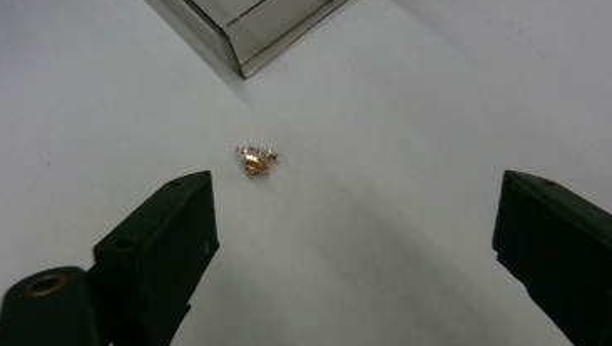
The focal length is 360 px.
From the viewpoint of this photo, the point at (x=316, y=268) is 5.5in away.
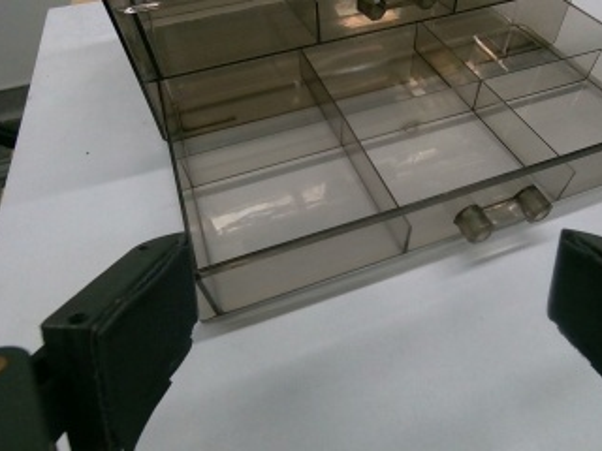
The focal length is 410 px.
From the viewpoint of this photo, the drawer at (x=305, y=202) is 7.0in away.
